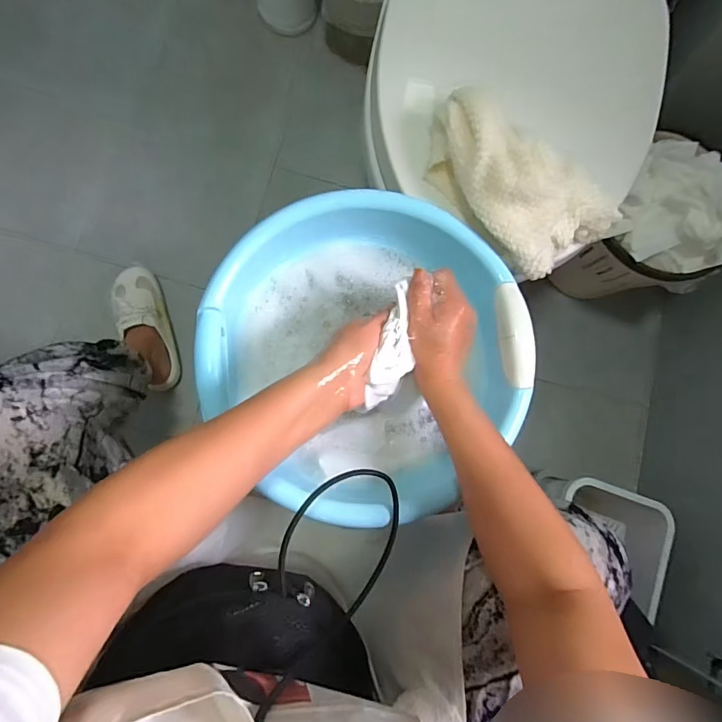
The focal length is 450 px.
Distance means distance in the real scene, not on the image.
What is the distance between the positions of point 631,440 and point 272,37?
114.3 centimetres

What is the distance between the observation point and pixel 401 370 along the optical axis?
41.5 cm

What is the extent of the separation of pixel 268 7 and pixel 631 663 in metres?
1.20

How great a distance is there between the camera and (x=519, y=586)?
354 mm

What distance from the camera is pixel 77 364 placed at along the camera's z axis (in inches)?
21.79

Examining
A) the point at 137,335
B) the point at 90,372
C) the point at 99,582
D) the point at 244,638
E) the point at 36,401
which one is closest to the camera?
the point at 99,582

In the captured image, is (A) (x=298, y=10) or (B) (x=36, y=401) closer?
(B) (x=36, y=401)

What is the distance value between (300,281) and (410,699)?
431mm

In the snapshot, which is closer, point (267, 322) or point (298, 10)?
point (267, 322)

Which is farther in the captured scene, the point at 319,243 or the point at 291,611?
the point at 319,243

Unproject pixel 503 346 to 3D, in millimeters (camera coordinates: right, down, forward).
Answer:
(154, -16, 484)

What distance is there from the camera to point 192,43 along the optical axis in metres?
0.93

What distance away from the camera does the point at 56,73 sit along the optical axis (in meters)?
0.86

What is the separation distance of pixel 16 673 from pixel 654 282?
896 mm

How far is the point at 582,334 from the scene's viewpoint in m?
0.93

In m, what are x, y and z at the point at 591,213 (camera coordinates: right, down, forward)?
(0.245, -0.157, 0.476)

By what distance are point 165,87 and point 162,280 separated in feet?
1.26

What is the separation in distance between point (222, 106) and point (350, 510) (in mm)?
886

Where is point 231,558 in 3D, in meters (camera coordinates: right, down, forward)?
(-0.153, 0.232, 0.527)

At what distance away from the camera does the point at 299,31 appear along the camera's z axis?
0.98 m

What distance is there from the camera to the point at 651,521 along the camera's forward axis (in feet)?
2.45

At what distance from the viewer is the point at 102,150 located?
85.8 centimetres

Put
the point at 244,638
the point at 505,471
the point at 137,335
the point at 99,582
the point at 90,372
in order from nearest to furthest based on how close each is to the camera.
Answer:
the point at 99,582 < the point at 244,638 < the point at 505,471 < the point at 90,372 < the point at 137,335
